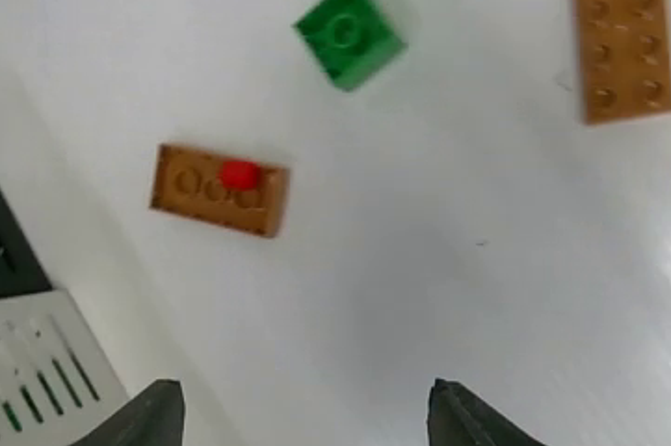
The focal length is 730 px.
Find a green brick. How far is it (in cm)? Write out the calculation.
Pixel: (348, 34)
Edges: (322, 0), (375, 71)
Apparent span = sqrt((375 - 322)^2 + (71 - 0)^2) = 89 px
Real span ≈ 3.6 cm
Depth = focal length * real span / apparent span = 730 * 3.6 / 89 = 29.5 cm
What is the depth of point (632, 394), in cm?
28.2
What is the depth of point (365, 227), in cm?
31.7
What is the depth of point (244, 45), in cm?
33.1
